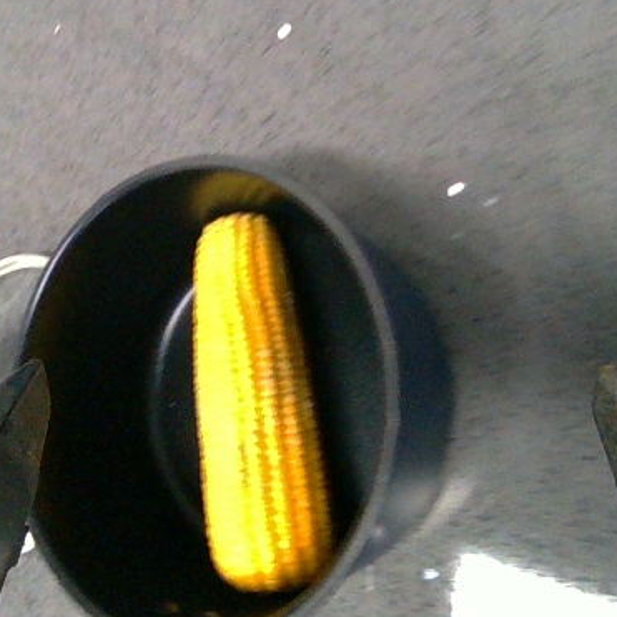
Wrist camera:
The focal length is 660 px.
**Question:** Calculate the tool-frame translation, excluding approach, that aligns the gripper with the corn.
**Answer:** 0.005 metres left, 0.130 metres down

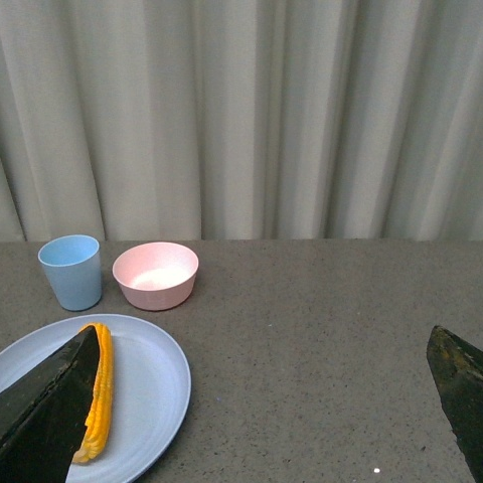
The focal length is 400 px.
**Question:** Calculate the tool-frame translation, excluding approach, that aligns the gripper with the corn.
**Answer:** 0.119 metres left, 0.244 metres down

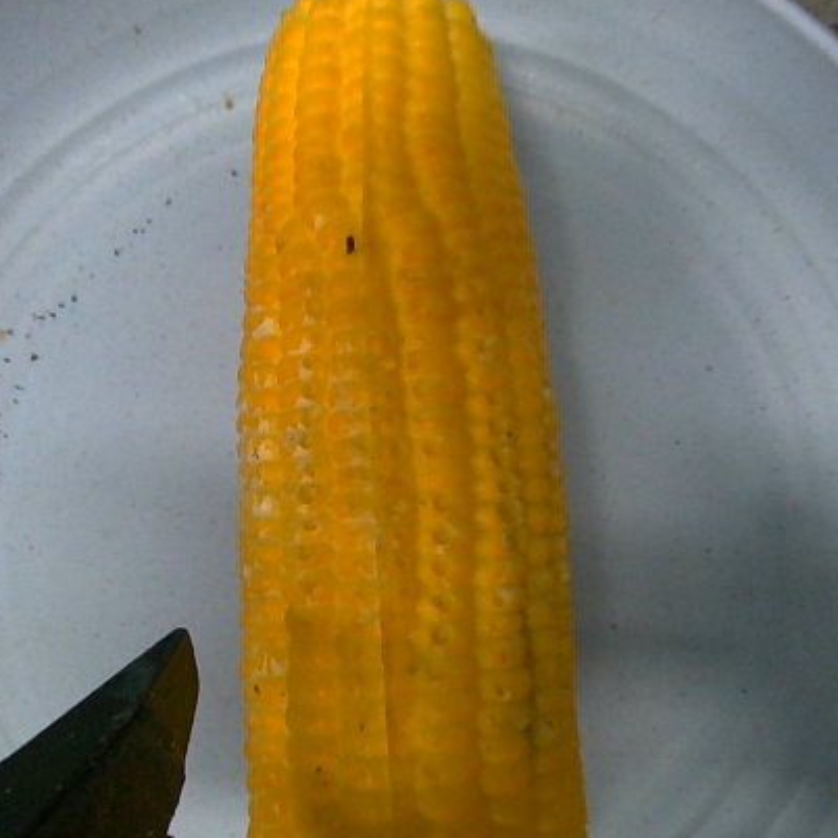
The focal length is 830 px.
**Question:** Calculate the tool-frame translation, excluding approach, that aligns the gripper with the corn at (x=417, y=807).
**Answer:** 0.012 metres left, 0.018 metres down

